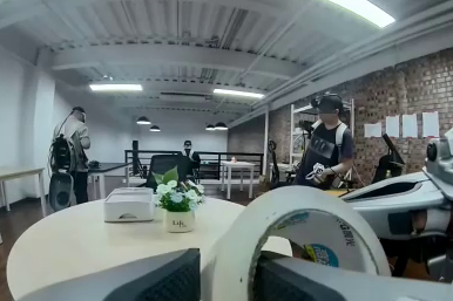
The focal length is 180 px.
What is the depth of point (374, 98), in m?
2.043
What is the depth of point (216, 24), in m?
2.293
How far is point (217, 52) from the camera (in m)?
3.014
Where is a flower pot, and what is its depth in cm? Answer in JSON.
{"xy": [176, 220], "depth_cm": 59.0}
